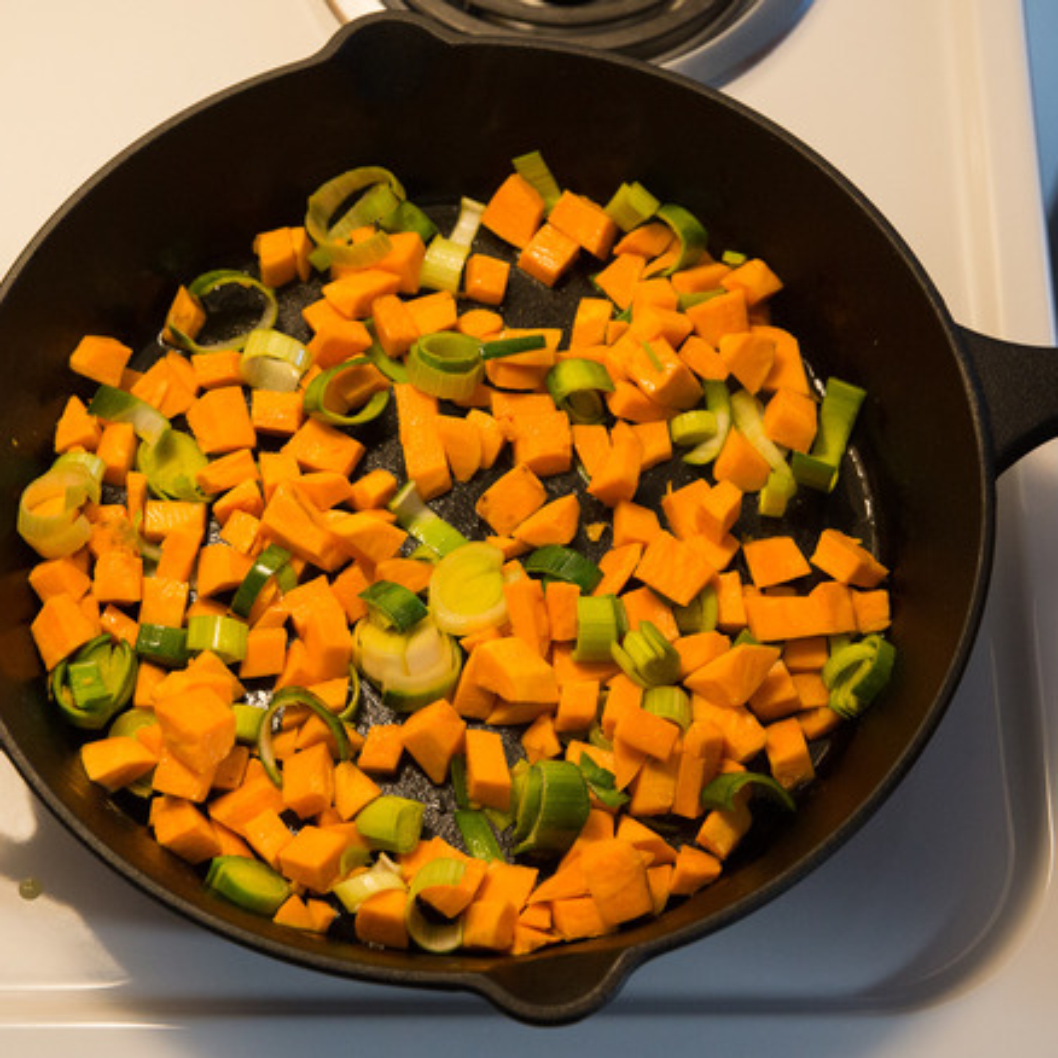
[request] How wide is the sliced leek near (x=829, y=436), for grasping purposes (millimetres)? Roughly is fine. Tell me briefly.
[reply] roughly 10 millimetres
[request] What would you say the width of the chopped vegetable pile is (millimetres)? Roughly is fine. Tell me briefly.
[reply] Something like 240 millimetres.
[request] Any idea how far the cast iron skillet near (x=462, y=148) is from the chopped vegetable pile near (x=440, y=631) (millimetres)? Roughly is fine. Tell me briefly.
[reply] Around 161 millimetres.
